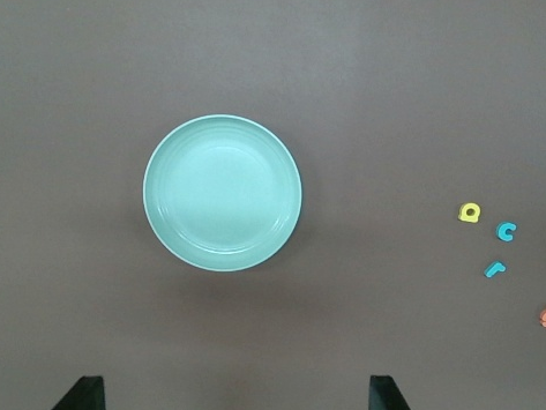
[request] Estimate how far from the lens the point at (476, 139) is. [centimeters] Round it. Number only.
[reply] 58
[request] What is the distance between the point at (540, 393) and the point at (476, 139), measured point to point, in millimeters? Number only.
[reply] 389
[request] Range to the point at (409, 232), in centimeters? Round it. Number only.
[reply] 60
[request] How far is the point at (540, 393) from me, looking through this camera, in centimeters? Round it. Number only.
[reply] 65
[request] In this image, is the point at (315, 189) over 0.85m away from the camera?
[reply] no
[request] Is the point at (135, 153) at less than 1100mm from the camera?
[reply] yes
